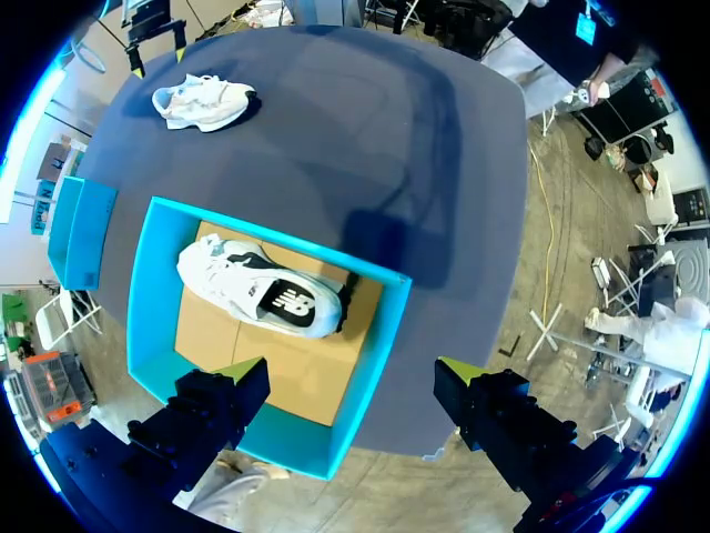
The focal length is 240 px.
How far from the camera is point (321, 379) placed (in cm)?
36.6

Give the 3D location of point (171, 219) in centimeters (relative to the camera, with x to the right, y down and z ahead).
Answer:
(-29.8, -8.6, 29.3)

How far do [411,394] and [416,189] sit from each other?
1.183 ft

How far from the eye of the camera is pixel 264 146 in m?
0.378

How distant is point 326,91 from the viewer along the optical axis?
14.94 inches

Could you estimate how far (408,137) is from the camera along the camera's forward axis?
0.377m

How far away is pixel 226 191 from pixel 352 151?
0.243m

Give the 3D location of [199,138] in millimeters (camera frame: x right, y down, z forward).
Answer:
(-347, -301, 380)

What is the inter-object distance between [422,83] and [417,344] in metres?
0.540

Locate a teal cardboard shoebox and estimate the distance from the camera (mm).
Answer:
[377,355], 245 mm

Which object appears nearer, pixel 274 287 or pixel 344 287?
pixel 274 287

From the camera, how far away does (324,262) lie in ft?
1.212

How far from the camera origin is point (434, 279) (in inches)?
14.66

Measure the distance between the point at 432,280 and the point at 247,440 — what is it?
0.385 m

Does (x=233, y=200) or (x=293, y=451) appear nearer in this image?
(x=293, y=451)

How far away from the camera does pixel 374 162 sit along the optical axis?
37.6 centimetres

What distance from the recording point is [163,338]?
331 mm
